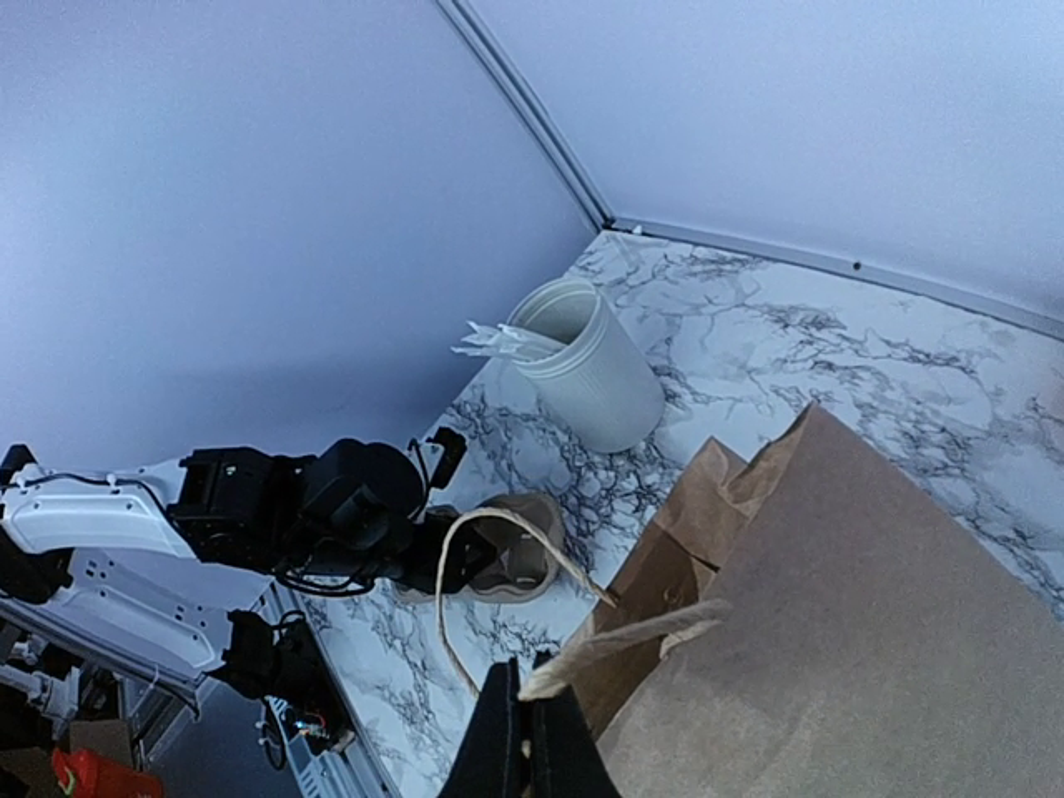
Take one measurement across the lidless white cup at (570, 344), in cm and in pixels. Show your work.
True size ≈ 18.4 cm
Endpoints: (528, 295), (647, 434)
Apparent size = sqrt((647 - 528)^2 + (434 - 295)^2) = 183 px
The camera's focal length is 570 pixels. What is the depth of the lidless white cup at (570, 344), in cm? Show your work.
Depth = focal length * true size / apparent size = 570 * 18.4 / 183 = 57.3 cm
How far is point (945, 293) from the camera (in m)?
0.455
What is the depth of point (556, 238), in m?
0.877
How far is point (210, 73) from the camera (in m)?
0.536
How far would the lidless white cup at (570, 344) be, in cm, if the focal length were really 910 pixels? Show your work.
Depth = focal length * true size / apparent size = 910 * 18.4 / 183 = 91.5 cm
